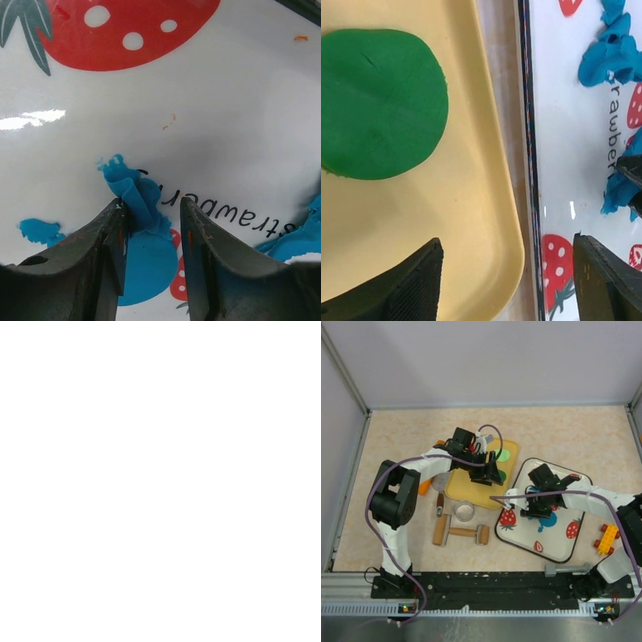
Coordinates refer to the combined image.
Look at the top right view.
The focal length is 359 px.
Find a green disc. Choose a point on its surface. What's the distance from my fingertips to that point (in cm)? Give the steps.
Where the fingertips would meet: at (513, 245), depth ≈ 14.9 cm
Green disc: at (367, 103), depth ≈ 13.6 cm
Ahead = object depth − fingertip depth = 13.6 − 14.9 = -1.3 cm
Right of the fingertips ≈ -5.6 cm
Down from the fingertips ≈ -5.6 cm
Straight-line distance = √(ahead² + right² + down²) = √((-1.3)² + (-5.6)² + (-5.6)²) = 8.0 cm
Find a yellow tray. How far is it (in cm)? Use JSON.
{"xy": [322, 240], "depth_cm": 14.4}
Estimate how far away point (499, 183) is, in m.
0.197
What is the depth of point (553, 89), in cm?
21.2
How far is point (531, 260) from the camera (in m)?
0.243
